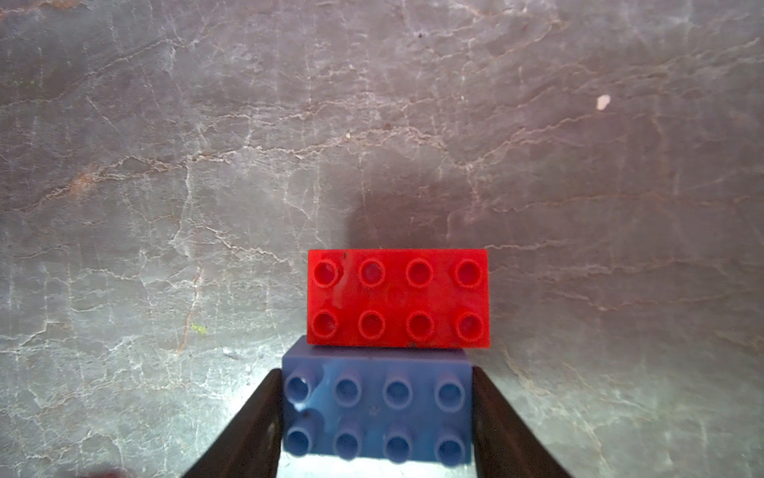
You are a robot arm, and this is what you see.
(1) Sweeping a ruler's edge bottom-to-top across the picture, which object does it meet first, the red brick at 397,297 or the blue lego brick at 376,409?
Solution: The blue lego brick
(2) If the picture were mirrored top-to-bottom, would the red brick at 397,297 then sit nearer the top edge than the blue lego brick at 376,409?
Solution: No
